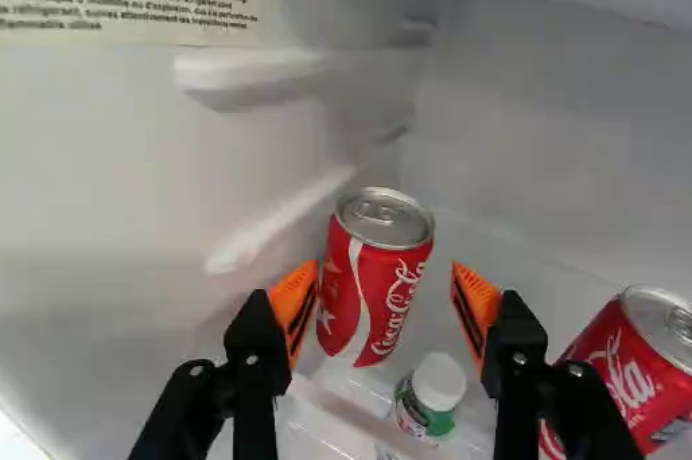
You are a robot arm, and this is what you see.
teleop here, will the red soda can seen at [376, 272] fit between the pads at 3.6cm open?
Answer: No.
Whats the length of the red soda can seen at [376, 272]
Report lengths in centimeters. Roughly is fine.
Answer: Roughly 11cm.
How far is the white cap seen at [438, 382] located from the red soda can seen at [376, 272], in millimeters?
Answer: Roughly 137mm.
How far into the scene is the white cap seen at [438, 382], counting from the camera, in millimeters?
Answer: Roughly 241mm.
